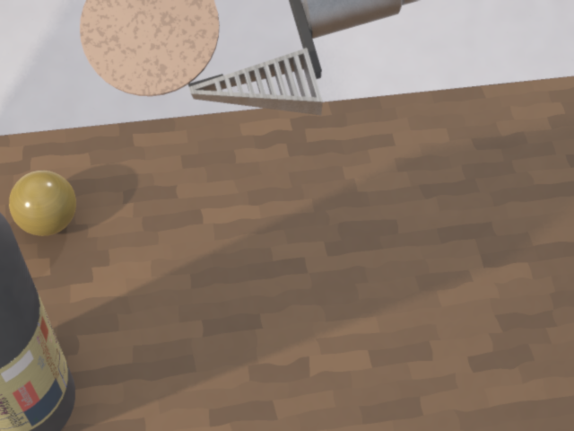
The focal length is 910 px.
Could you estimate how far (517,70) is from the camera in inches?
73.09

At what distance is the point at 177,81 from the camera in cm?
56.4

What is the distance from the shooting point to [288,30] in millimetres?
1884

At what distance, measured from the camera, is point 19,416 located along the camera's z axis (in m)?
0.64

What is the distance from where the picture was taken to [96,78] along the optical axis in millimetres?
1794

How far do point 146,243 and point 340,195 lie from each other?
0.18 m

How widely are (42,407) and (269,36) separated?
1.33 metres

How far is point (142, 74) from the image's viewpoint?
0.56 metres

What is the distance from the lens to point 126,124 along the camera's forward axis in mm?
864

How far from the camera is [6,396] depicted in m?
0.60

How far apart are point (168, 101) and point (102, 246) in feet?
3.32

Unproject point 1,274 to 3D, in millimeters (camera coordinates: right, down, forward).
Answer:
(-162, 33, 511)

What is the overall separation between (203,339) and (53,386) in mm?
144

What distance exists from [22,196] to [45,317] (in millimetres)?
179

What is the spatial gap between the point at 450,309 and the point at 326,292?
106 mm

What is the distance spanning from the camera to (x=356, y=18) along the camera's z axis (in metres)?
0.56

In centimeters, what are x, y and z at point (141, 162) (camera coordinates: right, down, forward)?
(-13.6, -5.0, 84.3)

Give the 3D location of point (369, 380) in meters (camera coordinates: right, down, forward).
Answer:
(0.067, 0.134, 0.741)
